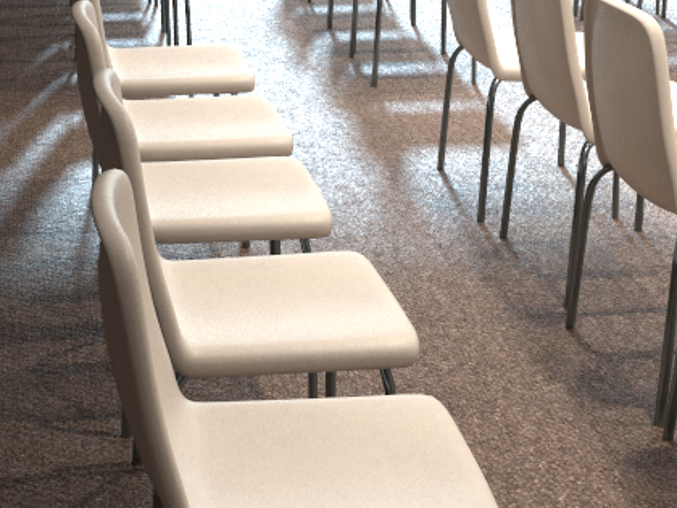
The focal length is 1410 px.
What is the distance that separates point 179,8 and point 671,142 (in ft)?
14.8

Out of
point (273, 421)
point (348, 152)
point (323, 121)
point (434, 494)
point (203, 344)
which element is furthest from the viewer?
point (323, 121)

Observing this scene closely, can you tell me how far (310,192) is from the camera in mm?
3217

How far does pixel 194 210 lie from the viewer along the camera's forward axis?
10.1 ft

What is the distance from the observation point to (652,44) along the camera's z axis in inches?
118

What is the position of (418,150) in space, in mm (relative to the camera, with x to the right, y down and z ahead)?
(276, -366, 5038)

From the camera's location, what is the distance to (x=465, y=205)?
453cm

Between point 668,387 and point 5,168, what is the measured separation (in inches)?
96.6

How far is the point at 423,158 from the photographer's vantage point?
4954mm

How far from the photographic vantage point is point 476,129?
5.29 m

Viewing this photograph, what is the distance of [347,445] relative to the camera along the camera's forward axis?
85.7 inches

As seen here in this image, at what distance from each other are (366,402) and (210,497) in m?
0.35

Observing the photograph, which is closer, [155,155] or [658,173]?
[658,173]

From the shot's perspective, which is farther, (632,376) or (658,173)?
(632,376)

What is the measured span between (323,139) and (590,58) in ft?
6.14

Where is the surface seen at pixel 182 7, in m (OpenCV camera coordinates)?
(-0.80, -1.28, 7.22)

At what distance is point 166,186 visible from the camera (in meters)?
3.24

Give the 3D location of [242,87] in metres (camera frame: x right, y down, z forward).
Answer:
(-0.28, -0.48, 4.10)

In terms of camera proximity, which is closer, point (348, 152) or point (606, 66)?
point (606, 66)

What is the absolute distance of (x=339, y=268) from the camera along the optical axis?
2.79 meters

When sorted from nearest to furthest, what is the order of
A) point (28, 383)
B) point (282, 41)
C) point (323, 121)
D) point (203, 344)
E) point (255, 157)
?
point (203, 344)
point (28, 383)
point (255, 157)
point (323, 121)
point (282, 41)

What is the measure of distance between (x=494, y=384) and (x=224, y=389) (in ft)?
2.05

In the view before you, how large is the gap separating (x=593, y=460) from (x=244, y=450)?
117cm
